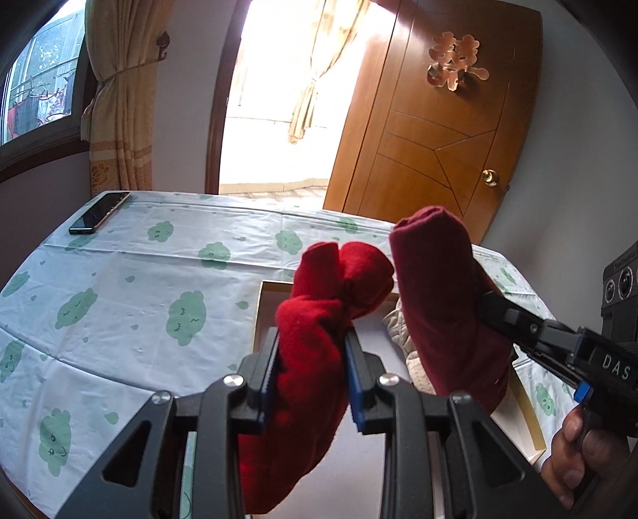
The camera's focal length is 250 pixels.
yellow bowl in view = no
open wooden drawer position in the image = not found
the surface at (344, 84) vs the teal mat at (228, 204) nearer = not in frame
farther one between the surface at (390, 197) and the surface at (408, 421) = the surface at (390, 197)
the wooden door at (438, 131) distance from lens = 77.4 cm
